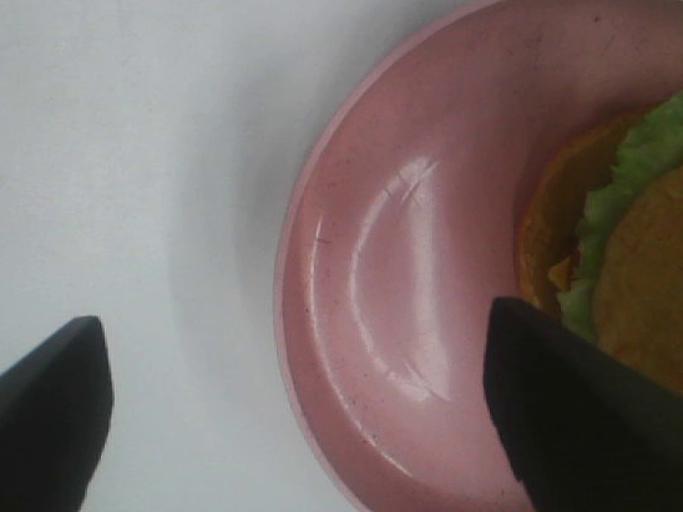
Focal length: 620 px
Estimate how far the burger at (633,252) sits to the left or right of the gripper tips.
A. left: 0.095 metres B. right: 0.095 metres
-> B
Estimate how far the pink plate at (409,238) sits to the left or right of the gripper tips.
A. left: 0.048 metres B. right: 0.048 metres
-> B
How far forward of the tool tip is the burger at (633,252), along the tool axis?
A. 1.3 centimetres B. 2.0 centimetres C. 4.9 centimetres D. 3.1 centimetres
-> C
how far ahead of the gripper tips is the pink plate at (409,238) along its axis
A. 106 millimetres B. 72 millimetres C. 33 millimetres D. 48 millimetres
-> A
